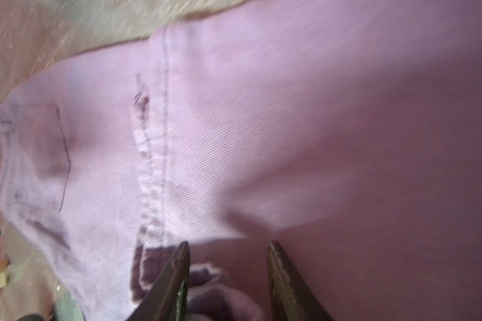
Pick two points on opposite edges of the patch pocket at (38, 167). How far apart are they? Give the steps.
Actual span ≈ 13.0 cm
Endpoints: (34, 206), (45, 105)
Span in the image = √((45 − 34)² + (206 − 105)²) = 102 px
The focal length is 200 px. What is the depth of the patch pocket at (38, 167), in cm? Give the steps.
Distance = focal length × actual span ÷ span in the image = 200 × 13.0 ÷ 102 = 25.5 cm
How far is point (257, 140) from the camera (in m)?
0.10
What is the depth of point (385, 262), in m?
0.08
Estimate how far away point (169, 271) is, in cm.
7.4
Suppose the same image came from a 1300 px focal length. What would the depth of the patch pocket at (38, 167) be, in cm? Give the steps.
Distance = focal length × actual span ÷ span in the image = 1300 × 13.0 ÷ 102 = 165.7 cm
